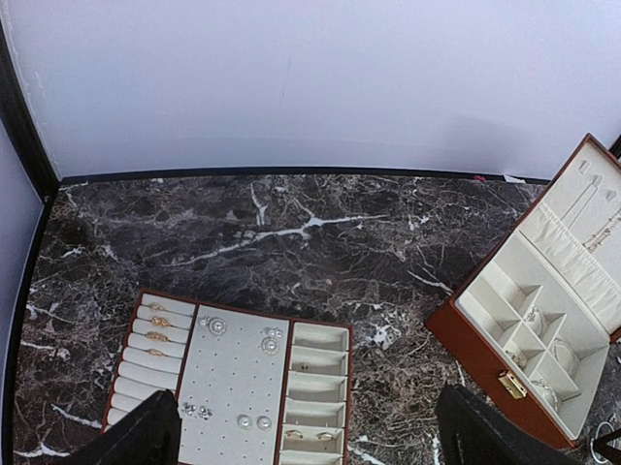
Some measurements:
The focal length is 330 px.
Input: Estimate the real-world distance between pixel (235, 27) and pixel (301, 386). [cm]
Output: 36.6 centimeters or so.
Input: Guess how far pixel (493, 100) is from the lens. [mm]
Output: Its depth is about 433 millimeters.
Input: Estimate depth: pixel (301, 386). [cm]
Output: Approximately 27.6 centimeters.
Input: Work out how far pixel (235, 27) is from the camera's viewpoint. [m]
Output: It's about 0.307 meters away.
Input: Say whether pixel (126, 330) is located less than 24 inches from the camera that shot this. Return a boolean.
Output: true
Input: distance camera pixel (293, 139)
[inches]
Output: Its depth is about 17.8 inches.
